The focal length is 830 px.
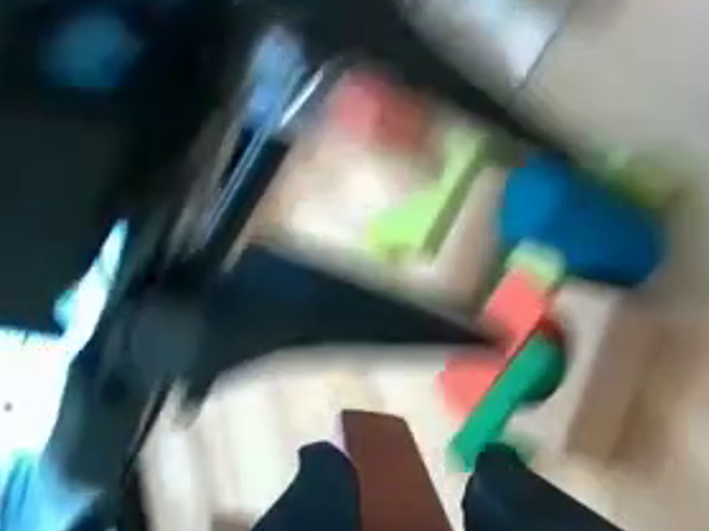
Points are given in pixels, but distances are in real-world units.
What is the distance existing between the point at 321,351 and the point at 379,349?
14mm

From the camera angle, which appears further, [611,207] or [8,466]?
[8,466]

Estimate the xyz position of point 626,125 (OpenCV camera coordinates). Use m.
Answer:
(0.114, -0.058, 0.357)

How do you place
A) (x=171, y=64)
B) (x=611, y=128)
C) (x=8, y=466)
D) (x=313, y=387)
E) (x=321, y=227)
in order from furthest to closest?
(x=8, y=466)
(x=321, y=227)
(x=313, y=387)
(x=611, y=128)
(x=171, y=64)

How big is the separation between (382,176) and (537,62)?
0.390 ft

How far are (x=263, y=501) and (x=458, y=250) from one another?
21.5cm

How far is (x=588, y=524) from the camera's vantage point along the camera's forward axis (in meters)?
0.08

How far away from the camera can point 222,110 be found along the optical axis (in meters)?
0.18

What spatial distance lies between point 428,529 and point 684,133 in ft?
0.89

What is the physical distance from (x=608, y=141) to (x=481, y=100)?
209 mm

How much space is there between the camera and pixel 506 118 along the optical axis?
0.17 m

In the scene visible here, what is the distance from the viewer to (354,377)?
1.499 ft

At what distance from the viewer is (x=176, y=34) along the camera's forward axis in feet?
0.55

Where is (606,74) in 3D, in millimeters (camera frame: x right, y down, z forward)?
(111, -83, 377)

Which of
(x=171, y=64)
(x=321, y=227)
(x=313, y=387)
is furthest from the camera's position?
(x=321, y=227)

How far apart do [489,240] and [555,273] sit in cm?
5.3

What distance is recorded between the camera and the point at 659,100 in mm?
347

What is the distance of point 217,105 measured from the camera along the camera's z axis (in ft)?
0.57

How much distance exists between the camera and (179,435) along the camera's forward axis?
0.62 metres

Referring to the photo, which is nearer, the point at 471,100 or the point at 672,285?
the point at 471,100

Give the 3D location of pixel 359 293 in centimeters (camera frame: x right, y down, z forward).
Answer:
(0.1, 0.7, 20.1)

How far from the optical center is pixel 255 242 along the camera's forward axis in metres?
0.22

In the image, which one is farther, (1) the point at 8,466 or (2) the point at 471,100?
(1) the point at 8,466
